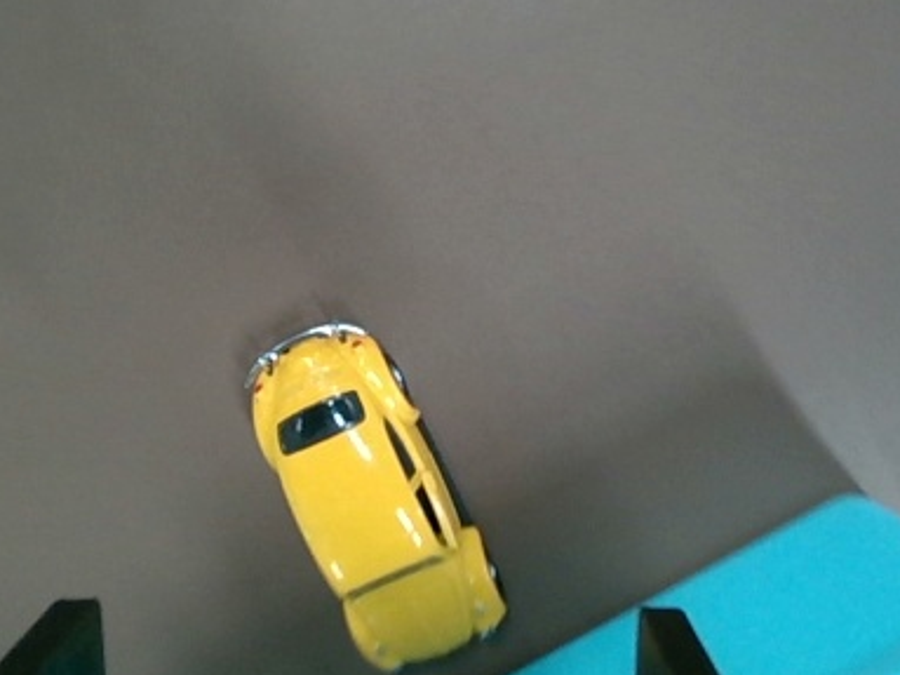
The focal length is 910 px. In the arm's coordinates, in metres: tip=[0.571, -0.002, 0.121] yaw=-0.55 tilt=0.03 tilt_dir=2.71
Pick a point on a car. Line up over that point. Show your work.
Car: pixel (370, 492)
Going straight down, the gripper lands at: (407, 460)
Error right in the image: about -0.010 m
Error up in the image: about -0.008 m
Image right, in the arm's axes = (cos(yaw), sin(yaw)) = (cos(-0.55), sin(-0.55)) = (0.853, -0.523)
Image up, in the arm's axes = (-sin(yaw), cos(yaw)) = (0.523, 0.853)
Move = error right * image right + error up * image up = -0.010 * (0.853, -0.523) + (-0.008) * (0.523, 0.853) = (-0.013, -0.002) m
Goal = tip + move = (0.571, -0.002) + (-0.013, -0.002) = (0.558, -0.004) m
Distance to move = sqrt((-0.013)^2 + (-0.002)^2) = 0.013 m
Lined up before moving (within 0.02 m)? 0.013 < 0.02, so yes
